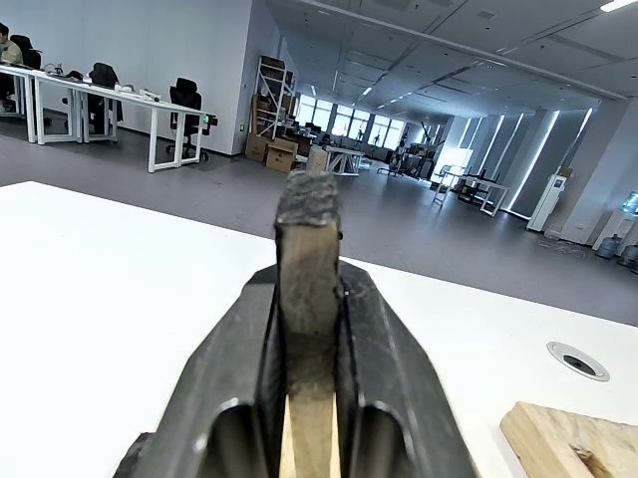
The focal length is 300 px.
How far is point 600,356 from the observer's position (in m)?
0.35

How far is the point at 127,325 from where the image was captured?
21.7cm

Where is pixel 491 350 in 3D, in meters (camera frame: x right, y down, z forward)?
(0.173, 0.096, 0.303)

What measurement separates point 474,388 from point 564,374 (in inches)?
5.05

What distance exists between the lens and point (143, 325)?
0.22 metres

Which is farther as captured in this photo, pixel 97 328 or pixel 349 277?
pixel 97 328

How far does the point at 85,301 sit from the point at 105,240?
0.350 ft

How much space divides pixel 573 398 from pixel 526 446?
125 mm

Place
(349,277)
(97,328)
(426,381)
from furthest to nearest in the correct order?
(97,328) > (349,277) > (426,381)

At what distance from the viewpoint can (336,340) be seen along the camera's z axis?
68 mm

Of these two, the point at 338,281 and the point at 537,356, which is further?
the point at 537,356

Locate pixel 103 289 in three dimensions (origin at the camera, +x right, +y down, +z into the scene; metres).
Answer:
(-0.175, 0.029, 0.247)

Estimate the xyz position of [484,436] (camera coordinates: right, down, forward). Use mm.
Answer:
(110, 121, 200)

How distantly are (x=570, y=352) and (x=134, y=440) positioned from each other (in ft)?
1.37

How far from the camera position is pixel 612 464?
168mm

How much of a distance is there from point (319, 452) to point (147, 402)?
0.412ft

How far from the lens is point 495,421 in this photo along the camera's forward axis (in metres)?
0.21

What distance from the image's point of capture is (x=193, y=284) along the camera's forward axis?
0.28 m

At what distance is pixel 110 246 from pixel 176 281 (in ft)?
0.29

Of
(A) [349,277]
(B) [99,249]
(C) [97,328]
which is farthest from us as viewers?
(B) [99,249]

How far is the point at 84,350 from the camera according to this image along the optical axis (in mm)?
190

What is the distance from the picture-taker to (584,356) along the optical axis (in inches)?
13.34

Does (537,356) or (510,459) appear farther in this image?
(537,356)
